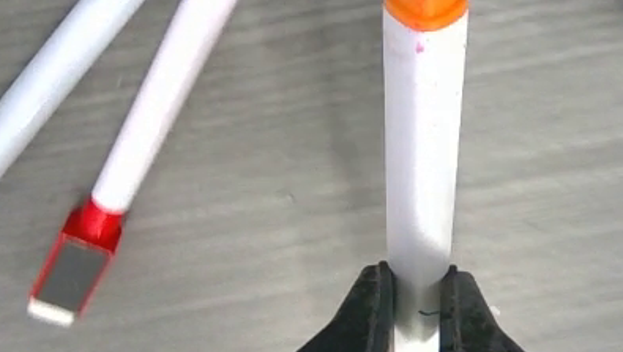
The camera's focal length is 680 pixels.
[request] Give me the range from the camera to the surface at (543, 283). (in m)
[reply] 0.195
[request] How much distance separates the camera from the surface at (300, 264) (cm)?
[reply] 19.1
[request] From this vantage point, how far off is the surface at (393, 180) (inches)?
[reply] 4.7
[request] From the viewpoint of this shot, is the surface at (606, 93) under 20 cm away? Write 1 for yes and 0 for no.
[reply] 1
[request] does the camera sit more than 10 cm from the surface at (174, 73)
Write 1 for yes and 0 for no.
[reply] 1
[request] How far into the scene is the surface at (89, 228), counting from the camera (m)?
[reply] 0.172
